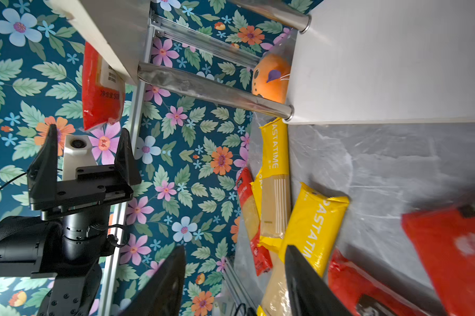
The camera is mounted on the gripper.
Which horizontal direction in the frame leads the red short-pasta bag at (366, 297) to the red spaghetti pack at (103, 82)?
left
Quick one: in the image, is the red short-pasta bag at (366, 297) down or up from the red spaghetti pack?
down
